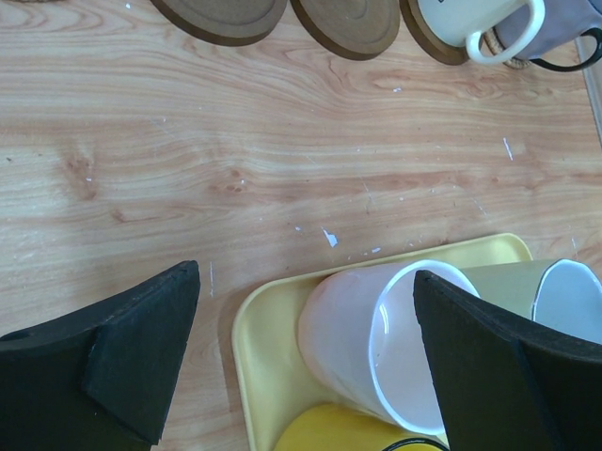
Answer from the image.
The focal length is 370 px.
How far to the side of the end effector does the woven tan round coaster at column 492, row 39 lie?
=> Looks like 20.2 cm right.
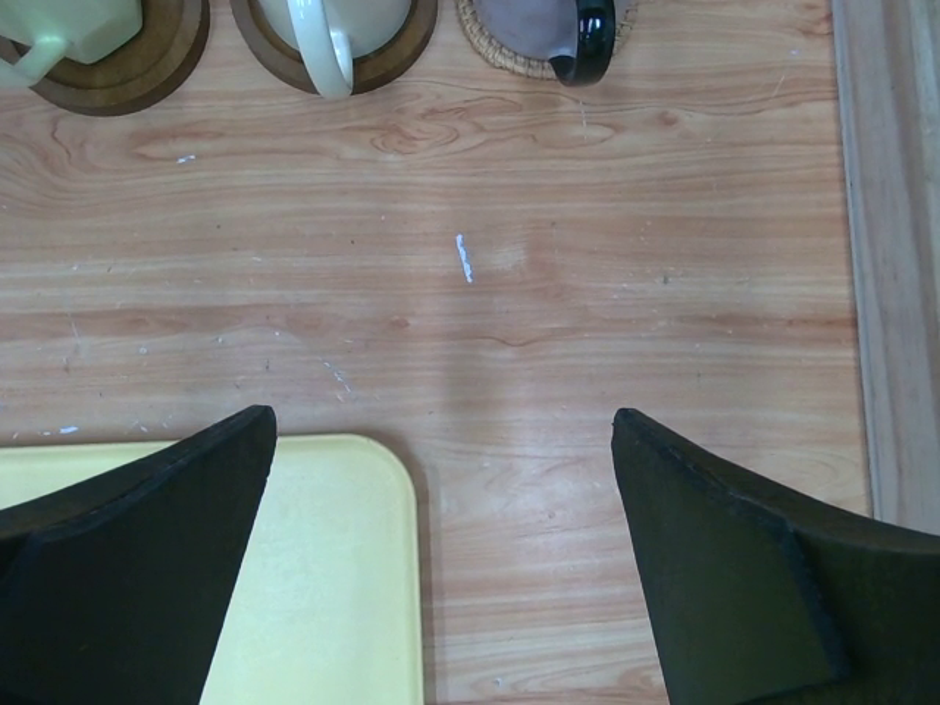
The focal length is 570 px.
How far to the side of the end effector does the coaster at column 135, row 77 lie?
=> Looks like 16.4 cm left.
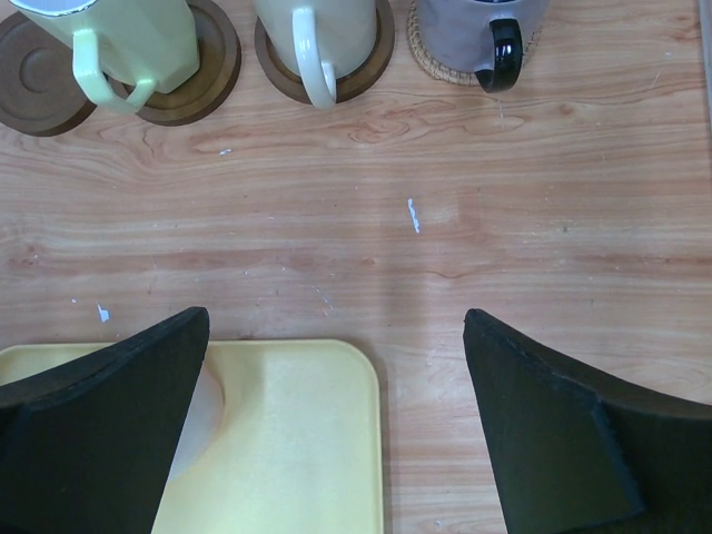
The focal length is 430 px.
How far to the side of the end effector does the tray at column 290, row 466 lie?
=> Looks like 3.8 cm left.
